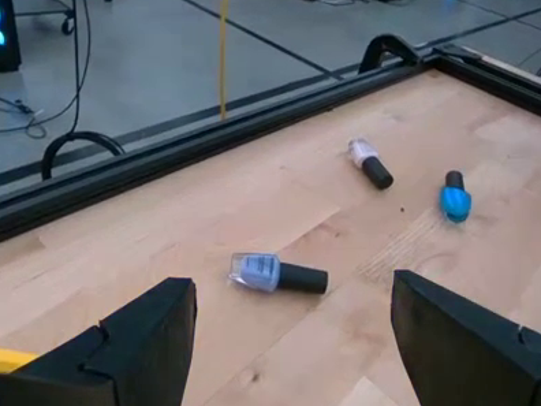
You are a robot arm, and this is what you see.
**Side of the blue bottle at (455, 198) with respect to the end effector: left or right?**
Right

**From this vantage point, how far off is the blue bottle at (455, 198)? No need to be exact.**
376 millimeters

